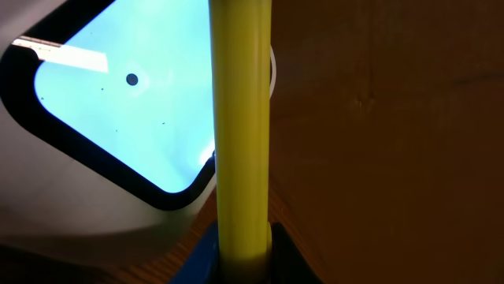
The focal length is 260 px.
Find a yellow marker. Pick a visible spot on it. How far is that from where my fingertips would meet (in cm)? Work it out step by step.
Where the fingertips would meet: at (249, 234), depth ≈ 9.5 cm
Yellow marker: at (240, 16), depth ≈ 5.5 cm
Ahead = object depth - fingertip depth = 5.5 - 9.5 = -4.0 cm
Right of the fingertips ≈ -0.2 cm
Down from the fingertips ≈ -6.1 cm
Total distance = sqrt(ahead^2 + right^2 + down^2) = sqrt((-4.0)^2 + (-0.2)^2 + (-6.1)^2) = 7.3 cm
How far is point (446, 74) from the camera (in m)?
0.168
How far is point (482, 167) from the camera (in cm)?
20.6
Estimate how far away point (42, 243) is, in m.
0.077
